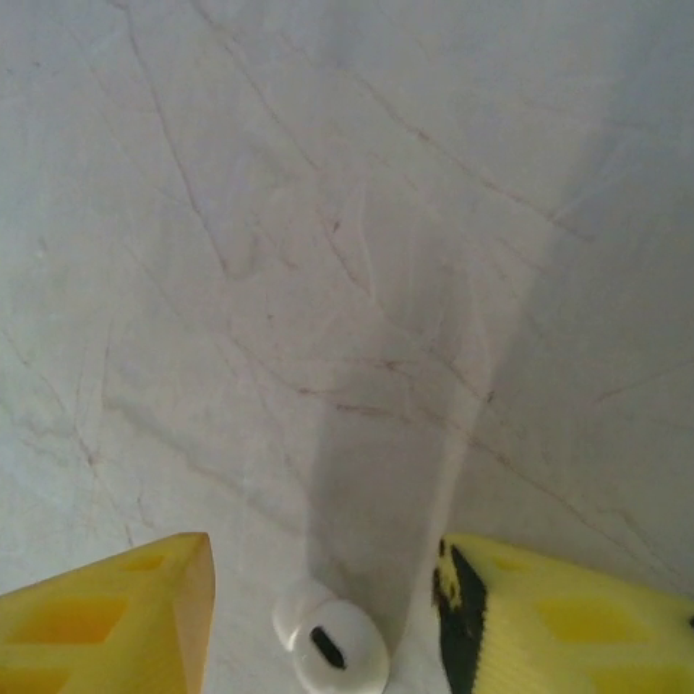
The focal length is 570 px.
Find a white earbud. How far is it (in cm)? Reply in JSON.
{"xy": [336, 644], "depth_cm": 10.1}
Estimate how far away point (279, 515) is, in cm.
11.0
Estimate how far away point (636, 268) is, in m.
0.072
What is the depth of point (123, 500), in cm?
13.8
